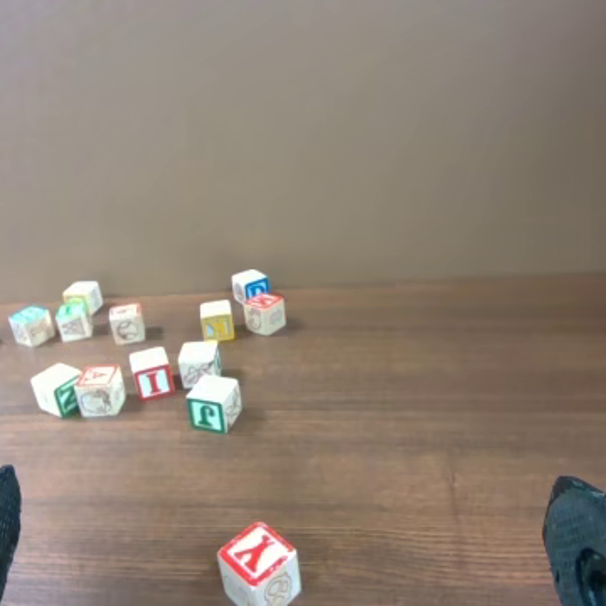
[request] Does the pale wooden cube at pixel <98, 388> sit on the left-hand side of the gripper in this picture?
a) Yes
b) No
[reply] a)
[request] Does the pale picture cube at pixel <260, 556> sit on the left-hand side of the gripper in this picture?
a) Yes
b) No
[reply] a)
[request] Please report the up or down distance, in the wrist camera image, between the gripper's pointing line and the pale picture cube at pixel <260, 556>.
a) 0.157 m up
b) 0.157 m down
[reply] b)
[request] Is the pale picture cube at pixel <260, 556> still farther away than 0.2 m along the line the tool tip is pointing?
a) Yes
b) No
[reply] b)
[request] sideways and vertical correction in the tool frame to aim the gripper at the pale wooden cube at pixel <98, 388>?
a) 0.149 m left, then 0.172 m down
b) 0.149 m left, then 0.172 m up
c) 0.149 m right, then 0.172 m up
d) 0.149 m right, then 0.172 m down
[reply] a)
